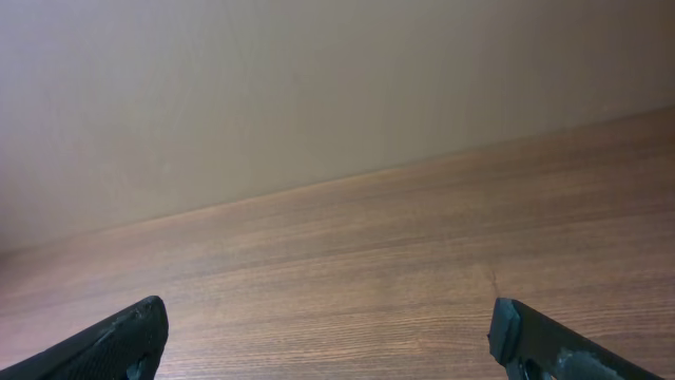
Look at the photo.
(1) Estimate the camera's range to the spot at (565, 250).
[1] 7.2 cm
[2] 15.4 cm
[3] 33.1 cm
Solution: 3
(2) How much extra depth does the spot at (173, 172) have over the spot at (480, 195)?
[1] 72.8 cm
[2] 40.3 cm
[3] 22.3 cm
[4] 12.3 cm
Solution: 3
(3) i need the depth for the spot at (139, 82)
[1] 108.1 cm
[2] 194.3 cm
[3] 60.1 cm
Solution: 3
(4) Report the depth value at the spot at (340, 192).
[1] 58.9 cm
[2] 40.4 cm
Solution: 1
(5) What depth does the camera see the spot at (171, 303) at?
[1] 20.4 cm
[2] 44.3 cm
[3] 96.2 cm
Solution: 2
(6) Estimate the real-world distance between the spot at (565, 250) and the spot at (480, 195).
[1] 6.9 cm
[2] 13.9 cm
[3] 28.1 cm
[4] 3.4 cm
Solution: 2
(7) Is the spot at (206, 278) more than 20 cm from where the picture was taken?
[1] Yes
[2] No
Solution: 1
